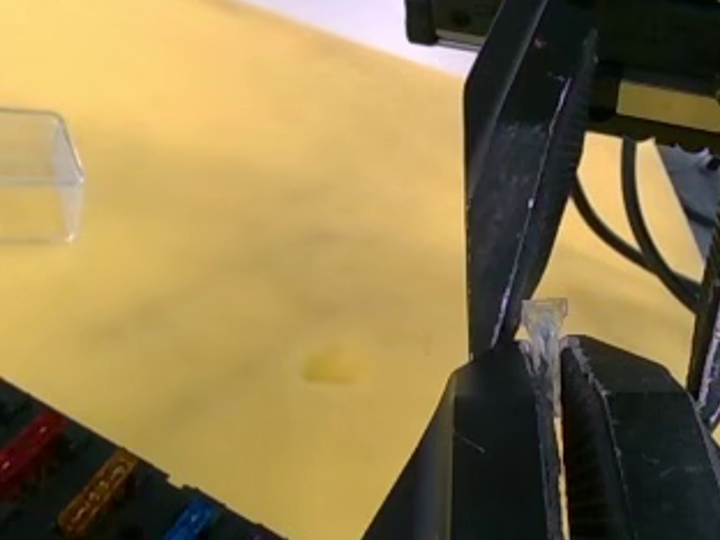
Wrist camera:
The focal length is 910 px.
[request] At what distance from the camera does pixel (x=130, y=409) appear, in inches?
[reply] 9.4in
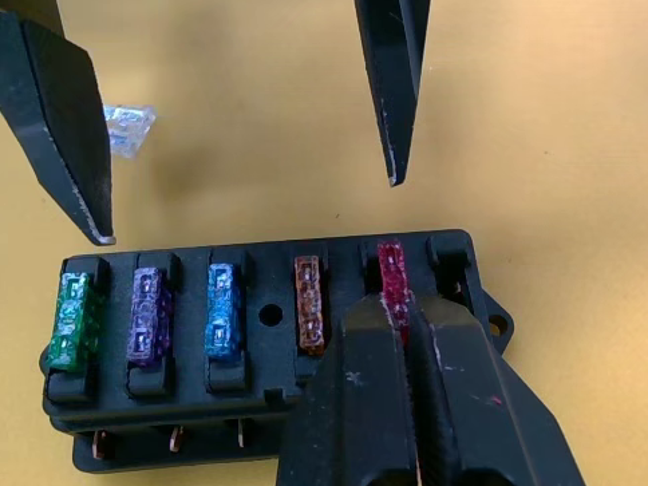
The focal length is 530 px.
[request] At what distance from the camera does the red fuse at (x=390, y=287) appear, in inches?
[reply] 4.1in
